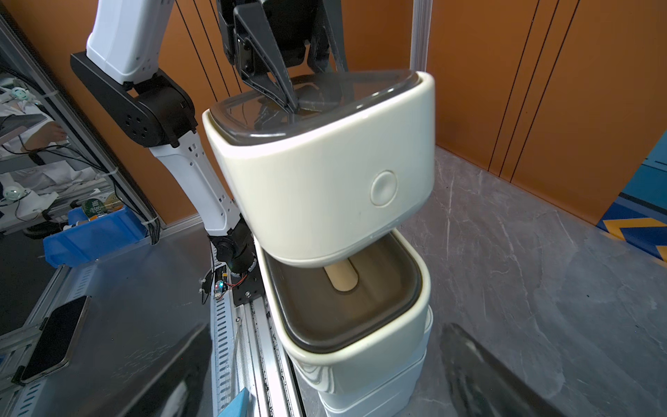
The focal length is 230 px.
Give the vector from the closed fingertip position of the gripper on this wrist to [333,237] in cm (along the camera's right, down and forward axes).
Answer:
(0.2, -3.6, 1.2)

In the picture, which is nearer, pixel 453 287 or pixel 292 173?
pixel 292 173

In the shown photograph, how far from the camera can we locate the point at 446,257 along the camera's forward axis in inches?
20.90

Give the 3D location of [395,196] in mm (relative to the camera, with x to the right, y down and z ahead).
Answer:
(34, -3, 114)

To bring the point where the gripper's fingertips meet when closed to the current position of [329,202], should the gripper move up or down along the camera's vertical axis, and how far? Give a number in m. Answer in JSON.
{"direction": "up", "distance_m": 0.051}

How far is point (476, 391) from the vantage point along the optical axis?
7.6 cm

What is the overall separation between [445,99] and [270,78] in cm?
78.4

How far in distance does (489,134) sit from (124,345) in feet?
3.482

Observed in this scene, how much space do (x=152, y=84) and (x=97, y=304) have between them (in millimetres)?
572

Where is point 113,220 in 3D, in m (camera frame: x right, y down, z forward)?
(-0.618, 0.045, 0.678)

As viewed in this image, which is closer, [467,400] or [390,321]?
[467,400]

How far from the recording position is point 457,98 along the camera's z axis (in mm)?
768

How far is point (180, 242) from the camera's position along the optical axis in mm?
713

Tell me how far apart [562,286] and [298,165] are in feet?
1.990

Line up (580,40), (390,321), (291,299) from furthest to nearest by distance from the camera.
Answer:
(580,40) → (291,299) → (390,321)

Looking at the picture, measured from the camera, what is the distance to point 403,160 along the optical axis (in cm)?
10.8

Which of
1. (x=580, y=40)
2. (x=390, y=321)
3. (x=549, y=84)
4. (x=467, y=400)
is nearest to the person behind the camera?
(x=467, y=400)

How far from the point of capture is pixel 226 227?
0.463 m

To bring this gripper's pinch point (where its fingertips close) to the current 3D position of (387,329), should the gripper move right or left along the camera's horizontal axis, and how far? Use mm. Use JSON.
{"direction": "right", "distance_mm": 38}

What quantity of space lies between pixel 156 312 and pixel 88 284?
0.279m

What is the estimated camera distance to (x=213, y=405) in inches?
15.54

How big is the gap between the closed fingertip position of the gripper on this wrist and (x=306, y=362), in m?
0.063

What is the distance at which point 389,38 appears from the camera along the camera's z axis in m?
0.778

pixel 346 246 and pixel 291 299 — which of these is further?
pixel 291 299

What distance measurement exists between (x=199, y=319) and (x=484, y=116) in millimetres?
917

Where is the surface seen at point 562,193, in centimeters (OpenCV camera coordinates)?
(59.7, -2.3, 59.0)

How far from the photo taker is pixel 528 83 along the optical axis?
571mm
